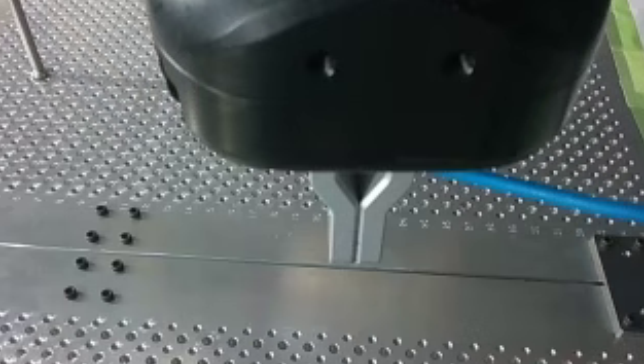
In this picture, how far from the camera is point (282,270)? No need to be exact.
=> 53 cm.
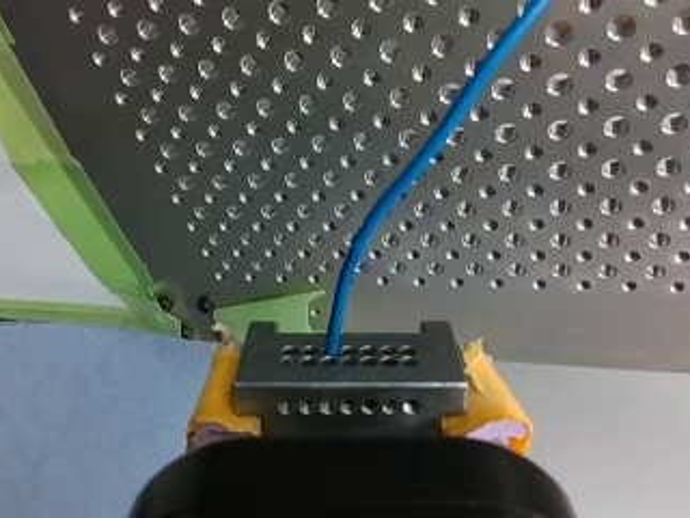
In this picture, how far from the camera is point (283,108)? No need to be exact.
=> 28 cm.
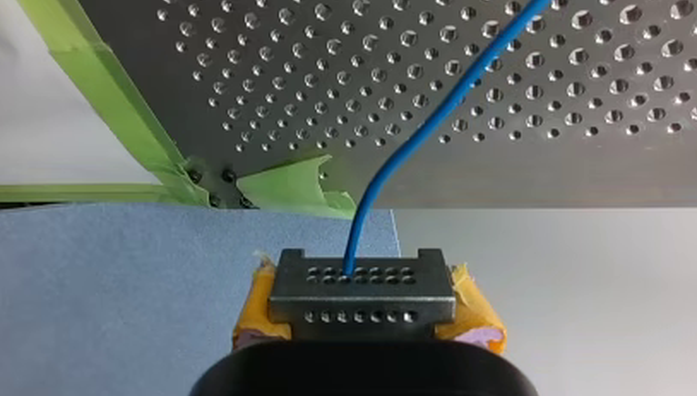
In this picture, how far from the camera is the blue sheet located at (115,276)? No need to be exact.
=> 53 cm.
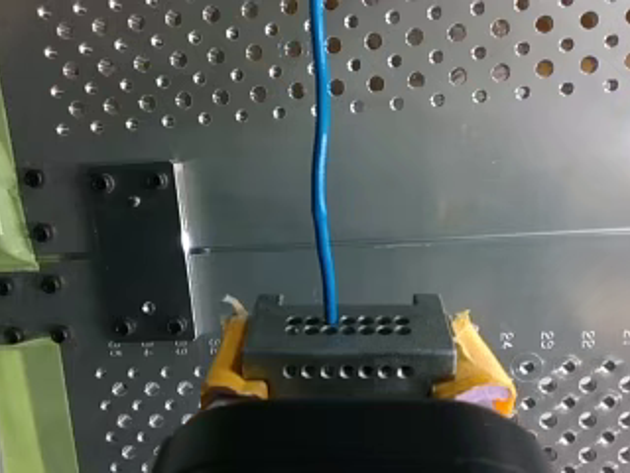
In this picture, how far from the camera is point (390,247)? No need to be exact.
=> 31 cm.
